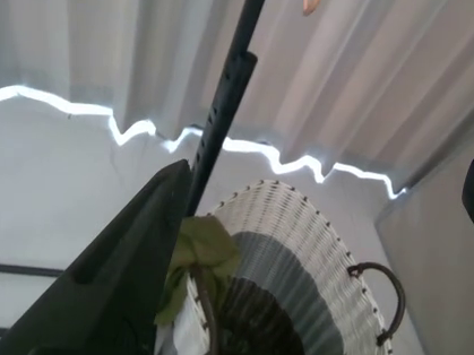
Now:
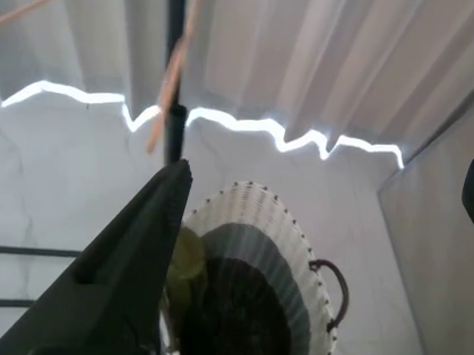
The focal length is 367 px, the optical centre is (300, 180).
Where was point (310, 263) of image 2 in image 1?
[349, 270]
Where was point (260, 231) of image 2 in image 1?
[279, 242]
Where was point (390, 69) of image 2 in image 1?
[392, 94]
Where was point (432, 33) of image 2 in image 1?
[434, 59]
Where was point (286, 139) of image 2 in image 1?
[282, 161]
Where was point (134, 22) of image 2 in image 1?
[140, 23]
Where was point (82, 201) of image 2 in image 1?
[58, 215]
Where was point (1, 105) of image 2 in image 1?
out of view
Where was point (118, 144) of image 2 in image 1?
[102, 157]
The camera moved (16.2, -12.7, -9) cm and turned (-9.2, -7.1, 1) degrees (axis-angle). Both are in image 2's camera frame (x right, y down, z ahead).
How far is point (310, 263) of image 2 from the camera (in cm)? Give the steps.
Match in image 1: (349, 270)
Lens distortion: small
With the camera's turn undone = (349, 270) rotated by (9.2, 7.1, -1) degrees = (396, 209)
Disparity in x = 396 − 310 = 86 px
Pixels from centre = 396 − 300 = 96 px
Depth = (focal length × move right − pixels from centre × move ahead) ÷ disparity = (367 × 16.2 − 96 × (-9)) ÷ 86 = (5945.4 − (-864)) ÷ 86 = 6809.4 ÷ 86 = 79.2 cm
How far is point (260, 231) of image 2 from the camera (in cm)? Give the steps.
Match in image 1: (279, 242)
Lens distortion: small
With the camera's turn undone = (279, 242) rotated by (9.2, 7.1, -1) degrees = (325, 182)
Disparity in x = 325 − 260 = 65 px
Pixels from centre = 325 − 300 = 25 px
Depth = (focal length × move right − pixels from centre × move ahead) ÷ disparity = (367 × 16.2 − 25 × (-9)) ÷ 65 = (5945.4 − (-225)) ÷ 65 = 6170.4 ÷ 65 = 94.9 cm
